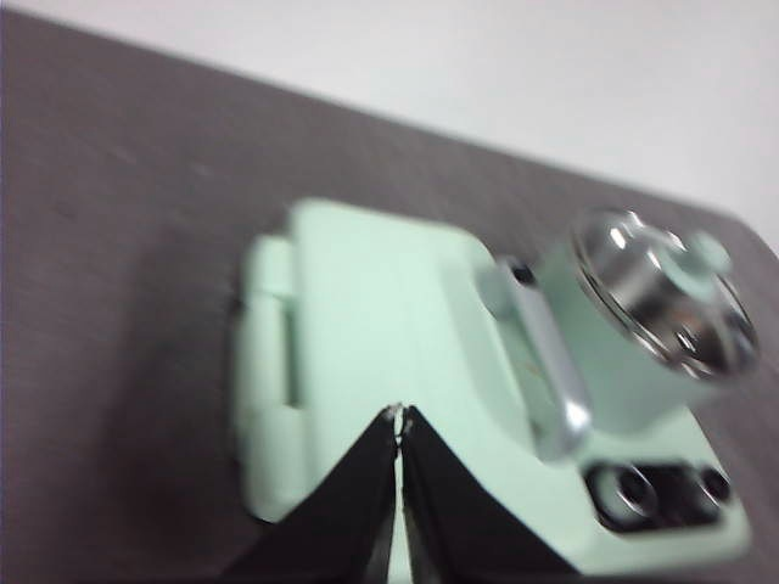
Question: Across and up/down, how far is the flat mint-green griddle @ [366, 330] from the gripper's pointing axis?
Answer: The alignment correction needed for the flat mint-green griddle @ [366, 330] in the tool frame is 0.020 meters to the left and 0.066 meters down.

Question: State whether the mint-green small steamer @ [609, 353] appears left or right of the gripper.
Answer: I'm going with right.

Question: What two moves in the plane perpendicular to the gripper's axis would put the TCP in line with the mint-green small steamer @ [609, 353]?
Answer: Shift 0.136 meters to the right and 0.093 meters down.

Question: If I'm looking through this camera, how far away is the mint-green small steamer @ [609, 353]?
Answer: About 0.362 meters from the camera.

